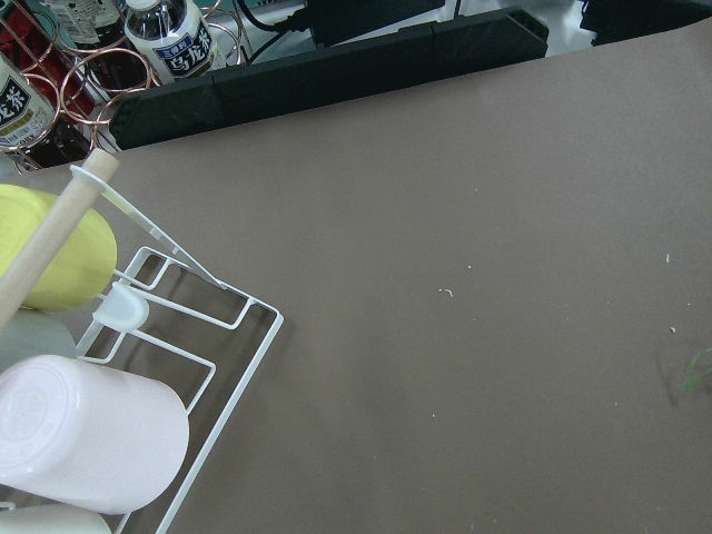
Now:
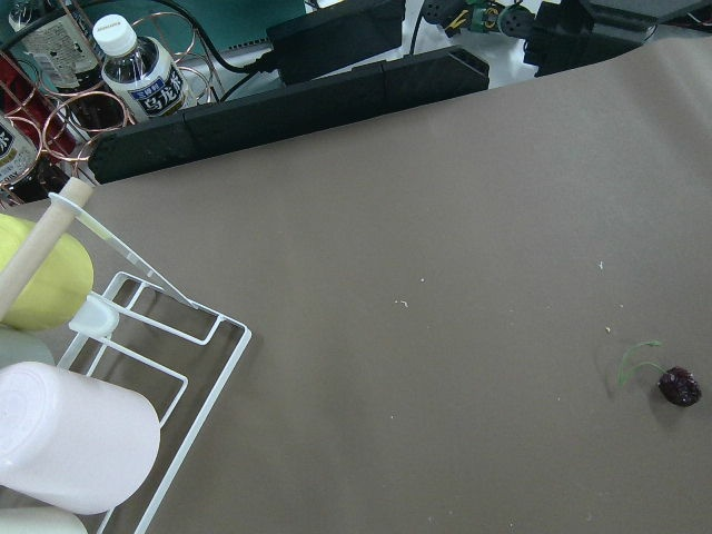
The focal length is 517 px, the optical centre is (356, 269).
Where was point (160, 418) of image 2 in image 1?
[186, 407]
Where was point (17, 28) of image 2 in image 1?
out of view
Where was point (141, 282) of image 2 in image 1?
[166, 258]
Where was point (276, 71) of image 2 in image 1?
[308, 31]
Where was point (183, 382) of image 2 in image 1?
[210, 368]
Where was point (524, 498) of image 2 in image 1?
[575, 509]
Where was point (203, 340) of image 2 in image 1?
[231, 325]
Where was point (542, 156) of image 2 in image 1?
[604, 134]
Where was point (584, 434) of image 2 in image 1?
[643, 442]
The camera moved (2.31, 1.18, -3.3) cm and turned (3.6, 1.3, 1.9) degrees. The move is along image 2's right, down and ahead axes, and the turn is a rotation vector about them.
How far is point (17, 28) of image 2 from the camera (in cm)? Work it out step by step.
Match in image 1: out of view, so can't triangulate
Depth by eye ≈ 48.5 cm
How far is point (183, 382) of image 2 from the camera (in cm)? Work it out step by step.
Match in image 1: (210, 368)
Lens distortion: small
Corrected for the turn = (210, 368) rotated by (-3.6, -1.3, -1.9) degrees = (199, 408)
Disparity in y = 408 − 382 = 26 px
Pixels from centre = 408 − 269 = 139 px
Depth = (focal length × move down − pixels from centre × move ahead) ÷ disparity = (517 × 1.18 − 139 × (-3.3)) ÷ 26 = (610.06 − (-458.7)) ÷ 26 = 1068.76 ÷ 26 = 41.1 cm
